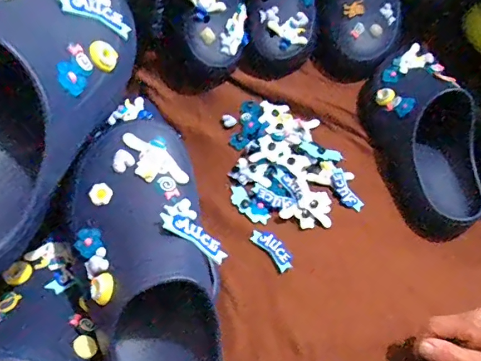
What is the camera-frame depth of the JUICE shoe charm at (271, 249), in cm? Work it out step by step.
Opposite edges: (254, 229), (290, 269)
Physical size across the view ≈ 6.2 cm
Apparent size = sqrt((290 - 254)^2 + (269 - 229)^2) = 54 px
Focal length ≈ 440 px
Distance from the camera = focal length * physical size / apparent size = 440 * 6.2 / 54 = 50.5 cm
